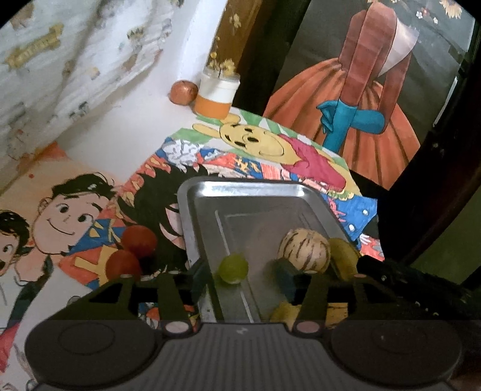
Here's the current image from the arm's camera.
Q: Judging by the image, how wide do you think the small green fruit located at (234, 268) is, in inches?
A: 1.0 in.
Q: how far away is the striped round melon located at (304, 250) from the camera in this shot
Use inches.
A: 7.4 in.
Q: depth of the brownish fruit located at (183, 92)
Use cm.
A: 44.2 cm.
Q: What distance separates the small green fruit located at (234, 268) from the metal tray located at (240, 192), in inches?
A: 4.9 in.
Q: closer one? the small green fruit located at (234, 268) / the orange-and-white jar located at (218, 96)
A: The small green fruit.
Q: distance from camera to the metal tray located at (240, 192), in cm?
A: 28.7 cm.
